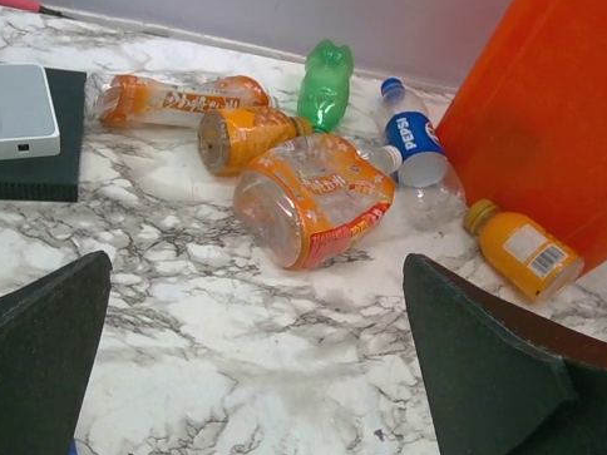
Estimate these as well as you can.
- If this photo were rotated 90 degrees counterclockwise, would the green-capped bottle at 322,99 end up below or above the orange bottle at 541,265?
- Below.
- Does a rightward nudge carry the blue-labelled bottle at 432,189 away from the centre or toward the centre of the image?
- Away from the centre.
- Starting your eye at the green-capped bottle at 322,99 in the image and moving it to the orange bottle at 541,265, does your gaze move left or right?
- Right.
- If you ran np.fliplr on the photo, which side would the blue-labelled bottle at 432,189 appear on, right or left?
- Left.
